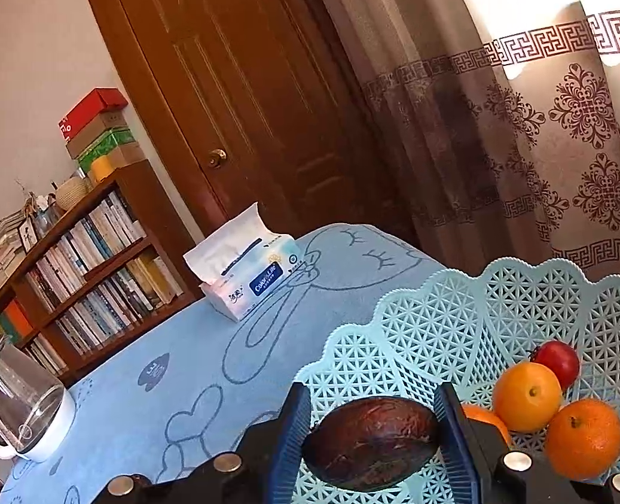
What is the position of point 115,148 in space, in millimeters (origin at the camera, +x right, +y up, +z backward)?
(-721, 395, -1182)

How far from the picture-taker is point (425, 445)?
89mm

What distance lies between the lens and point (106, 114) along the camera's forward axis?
116.4 cm

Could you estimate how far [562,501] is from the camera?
0.046 metres

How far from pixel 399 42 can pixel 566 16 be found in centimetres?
45.6

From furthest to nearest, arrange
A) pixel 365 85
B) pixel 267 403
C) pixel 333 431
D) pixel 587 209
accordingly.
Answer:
pixel 365 85
pixel 587 209
pixel 267 403
pixel 333 431

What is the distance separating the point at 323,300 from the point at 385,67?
72.9 cm

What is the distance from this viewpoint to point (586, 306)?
17.1 centimetres

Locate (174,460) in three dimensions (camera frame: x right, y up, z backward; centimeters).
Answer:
(-13.2, -18.2, -28.0)

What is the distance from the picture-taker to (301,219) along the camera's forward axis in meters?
1.425

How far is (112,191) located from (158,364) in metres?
0.983

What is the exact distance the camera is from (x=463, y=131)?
84.4 centimetres

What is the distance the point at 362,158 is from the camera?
1338 millimetres

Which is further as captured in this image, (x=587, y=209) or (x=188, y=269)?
(x=188, y=269)

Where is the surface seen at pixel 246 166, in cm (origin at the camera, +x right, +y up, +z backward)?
(-24.5, 32.7, -136.3)

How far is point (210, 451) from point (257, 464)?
9.41 inches

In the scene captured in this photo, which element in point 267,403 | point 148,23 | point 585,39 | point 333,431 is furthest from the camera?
point 148,23

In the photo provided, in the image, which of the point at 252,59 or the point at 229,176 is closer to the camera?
the point at 252,59

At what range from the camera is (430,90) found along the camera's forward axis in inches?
32.01

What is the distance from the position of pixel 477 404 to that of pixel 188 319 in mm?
460

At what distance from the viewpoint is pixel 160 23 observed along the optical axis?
45.38 inches

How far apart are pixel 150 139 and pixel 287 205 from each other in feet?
2.044

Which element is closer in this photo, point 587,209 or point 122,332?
point 587,209
